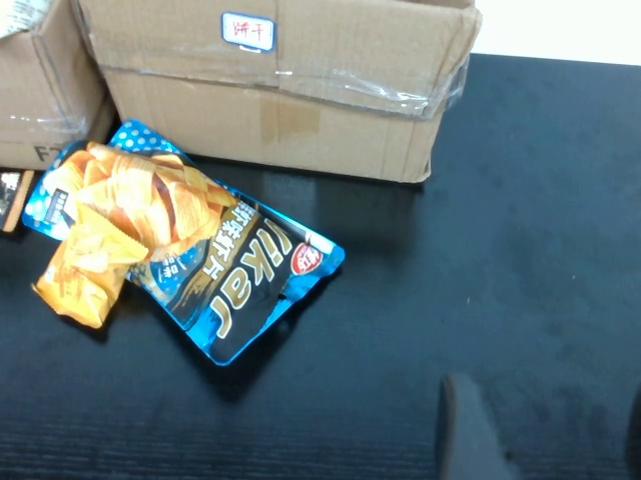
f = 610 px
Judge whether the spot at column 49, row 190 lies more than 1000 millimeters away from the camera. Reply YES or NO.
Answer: NO
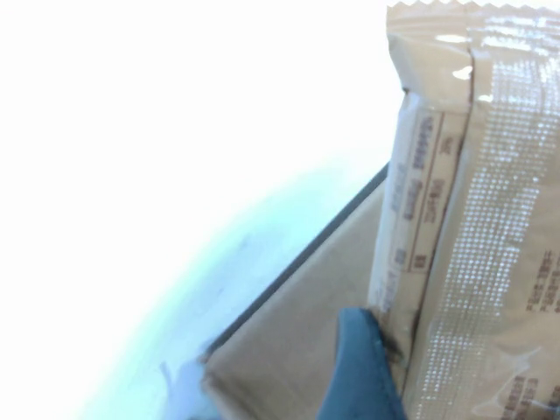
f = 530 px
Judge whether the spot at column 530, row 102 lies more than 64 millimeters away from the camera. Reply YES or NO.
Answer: YES
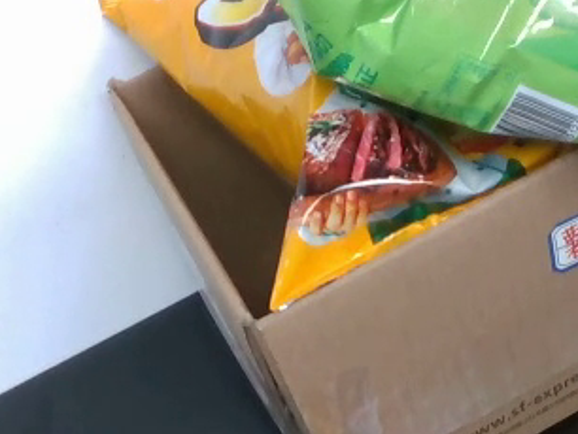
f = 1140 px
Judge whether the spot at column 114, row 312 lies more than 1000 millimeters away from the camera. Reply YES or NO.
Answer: NO
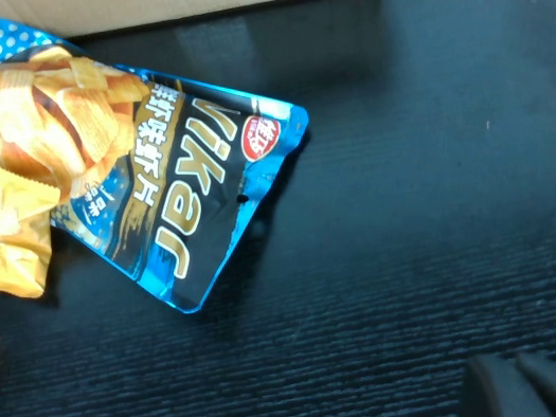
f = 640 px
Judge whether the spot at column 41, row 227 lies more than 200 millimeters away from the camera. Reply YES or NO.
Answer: YES
